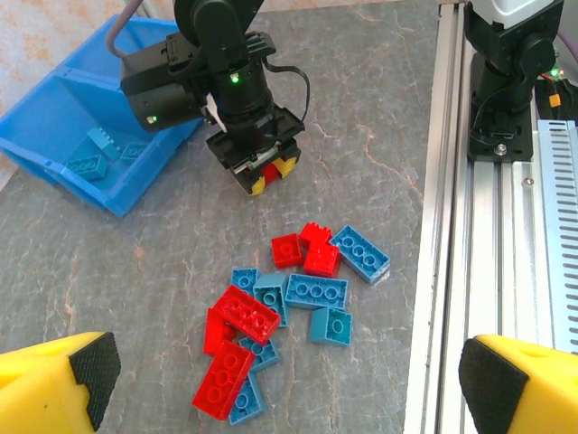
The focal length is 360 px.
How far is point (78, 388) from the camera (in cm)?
7.7
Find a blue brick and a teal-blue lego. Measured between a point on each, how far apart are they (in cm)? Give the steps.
Blue brick: at (368, 261), depth ≈ 39.3 cm
Teal-blue lego: at (331, 325), depth ≈ 35.6 cm
Difference in the image plane ≈ 7.4 cm
Depth difference = 39.3 − 35.6 = 3.7 cm
Straight-line distance = √(difference in the image plane² + depth difference²) = √(7.4² + 3.7²) = 8.3 cm
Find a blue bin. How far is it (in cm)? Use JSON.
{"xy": [79, 99], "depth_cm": 59.6}
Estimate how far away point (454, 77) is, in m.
0.52
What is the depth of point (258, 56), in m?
0.32
